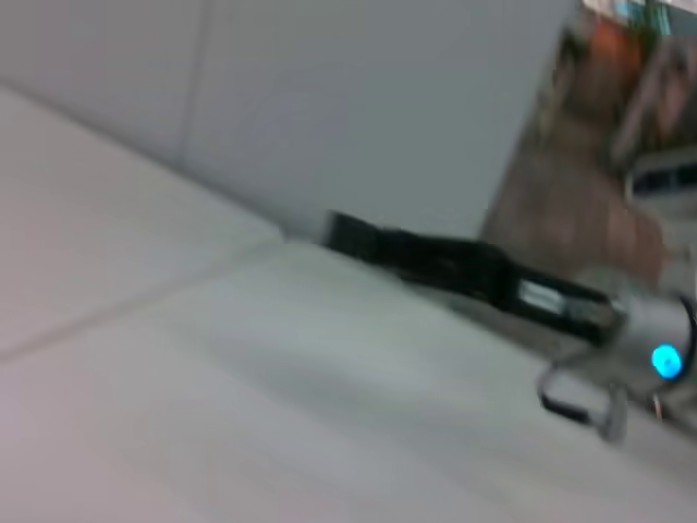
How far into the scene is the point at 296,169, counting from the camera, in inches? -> Looks like 31.1 inches.
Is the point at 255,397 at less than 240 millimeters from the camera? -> Nope
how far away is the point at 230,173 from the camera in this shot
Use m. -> It's roughly 0.828 meters from the lens.
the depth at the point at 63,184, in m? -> Roughly 0.719 meters from the viewpoint.
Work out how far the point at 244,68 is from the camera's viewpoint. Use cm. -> The depth is 78.8 centimeters.
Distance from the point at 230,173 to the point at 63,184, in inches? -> Just about 7.7 inches.
